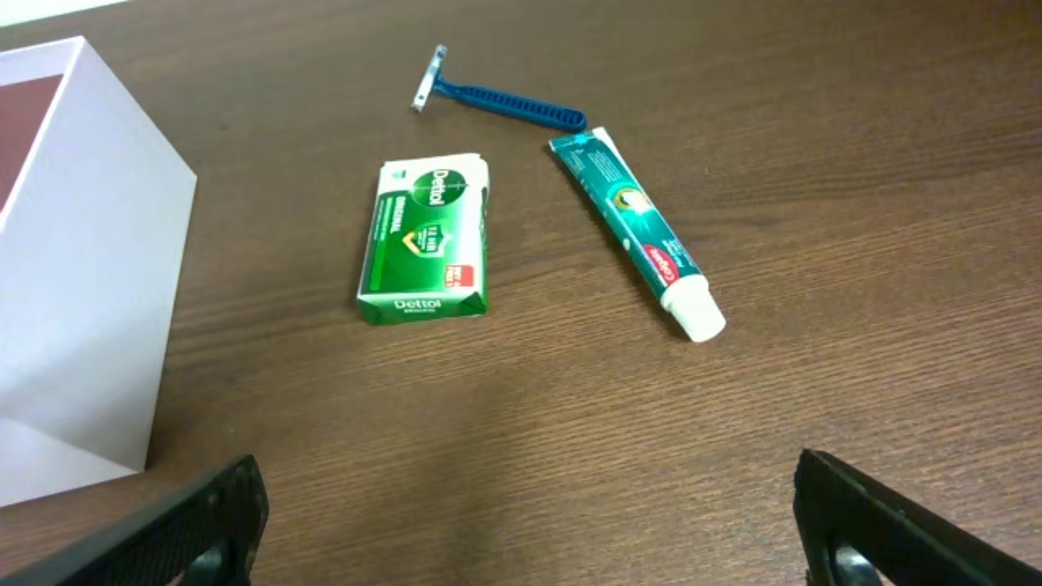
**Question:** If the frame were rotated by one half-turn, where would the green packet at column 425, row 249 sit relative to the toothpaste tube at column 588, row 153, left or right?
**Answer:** right

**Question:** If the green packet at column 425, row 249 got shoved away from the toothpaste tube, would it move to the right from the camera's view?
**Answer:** no

